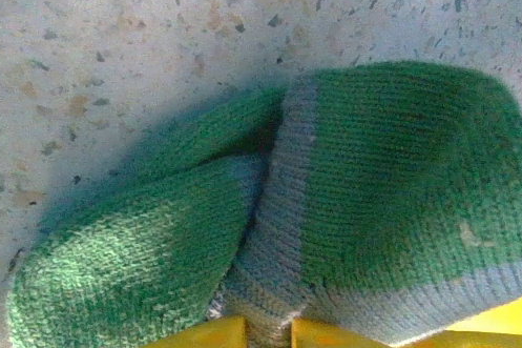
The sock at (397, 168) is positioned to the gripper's right.
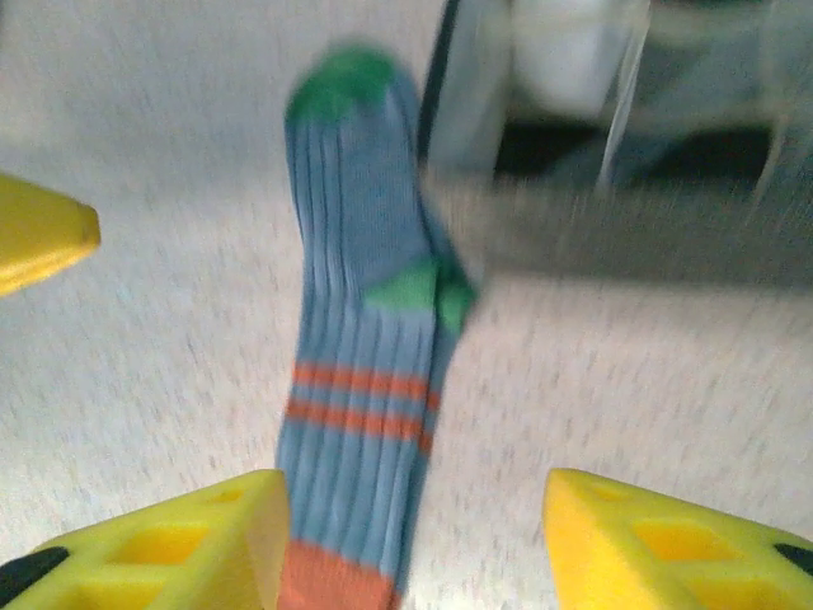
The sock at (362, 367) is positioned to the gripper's left.
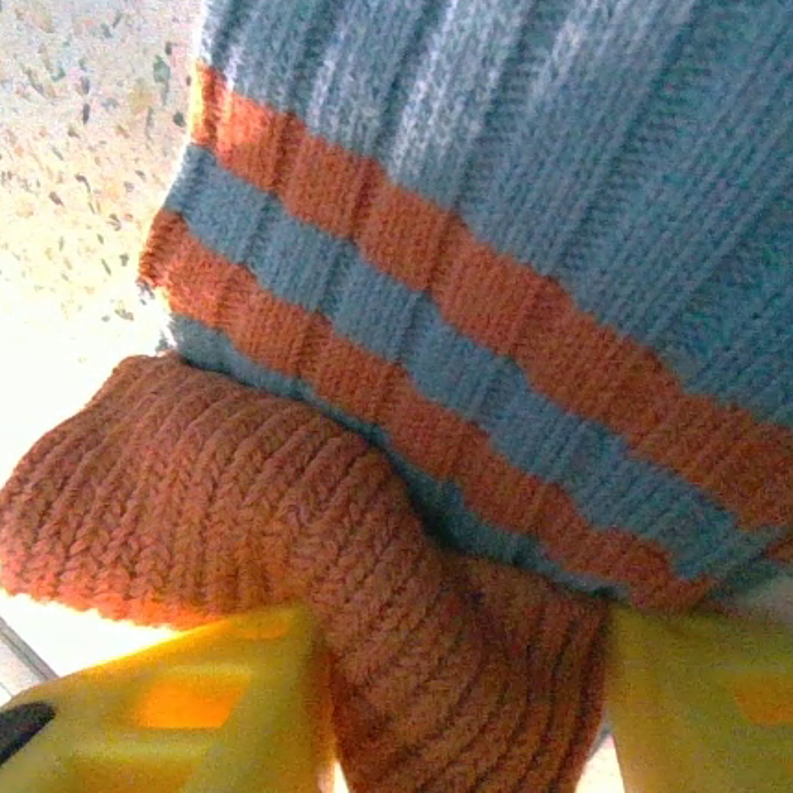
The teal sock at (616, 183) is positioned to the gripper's right.
